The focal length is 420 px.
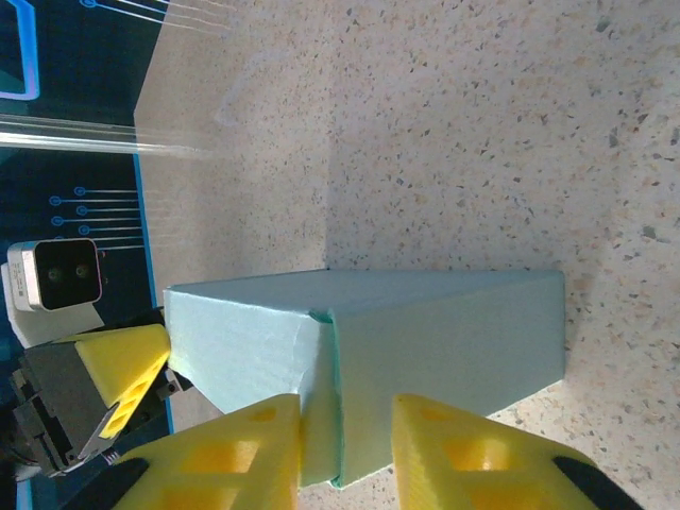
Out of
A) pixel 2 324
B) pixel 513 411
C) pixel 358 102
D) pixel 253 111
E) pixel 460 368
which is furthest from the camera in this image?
pixel 2 324

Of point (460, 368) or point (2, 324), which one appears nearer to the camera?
point (460, 368)

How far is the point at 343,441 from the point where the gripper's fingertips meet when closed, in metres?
0.009

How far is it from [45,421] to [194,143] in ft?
1.127

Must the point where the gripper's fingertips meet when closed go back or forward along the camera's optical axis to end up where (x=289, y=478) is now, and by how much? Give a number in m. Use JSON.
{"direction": "back", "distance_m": 0.020}

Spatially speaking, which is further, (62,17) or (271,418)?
(62,17)

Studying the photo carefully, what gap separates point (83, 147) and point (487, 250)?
2.685ft

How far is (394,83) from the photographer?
0.688 feet

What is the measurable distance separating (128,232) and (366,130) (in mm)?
704

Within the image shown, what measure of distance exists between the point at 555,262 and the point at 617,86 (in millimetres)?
61

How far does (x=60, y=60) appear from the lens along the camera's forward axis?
1.940 feet

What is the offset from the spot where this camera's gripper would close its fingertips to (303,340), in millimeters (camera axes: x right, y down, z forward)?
(-11, -15, 7)

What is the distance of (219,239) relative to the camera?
434mm

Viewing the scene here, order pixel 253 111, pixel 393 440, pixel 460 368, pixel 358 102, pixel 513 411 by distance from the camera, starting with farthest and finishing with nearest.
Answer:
pixel 253 111 → pixel 358 102 → pixel 513 411 → pixel 460 368 → pixel 393 440

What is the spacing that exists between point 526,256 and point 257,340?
106 mm

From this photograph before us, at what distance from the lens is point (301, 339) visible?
101 millimetres

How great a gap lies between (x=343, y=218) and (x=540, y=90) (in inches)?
5.16

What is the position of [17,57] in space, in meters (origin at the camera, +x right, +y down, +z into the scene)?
(-0.453, -0.281, 0.576)

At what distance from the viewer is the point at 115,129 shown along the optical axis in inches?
30.80

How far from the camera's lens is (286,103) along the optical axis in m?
0.299

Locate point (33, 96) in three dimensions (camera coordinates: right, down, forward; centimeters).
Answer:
(-49.5, -26.2, 66.1)

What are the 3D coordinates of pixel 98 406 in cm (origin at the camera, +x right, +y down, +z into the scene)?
(-11.4, 6.9, 19.3)

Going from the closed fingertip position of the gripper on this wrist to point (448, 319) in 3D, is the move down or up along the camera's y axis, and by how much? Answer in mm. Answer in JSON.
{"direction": "up", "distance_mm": 18}

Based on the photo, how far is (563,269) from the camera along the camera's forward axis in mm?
149

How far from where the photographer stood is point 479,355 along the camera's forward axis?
124 mm

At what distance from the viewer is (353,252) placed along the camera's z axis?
249 millimetres
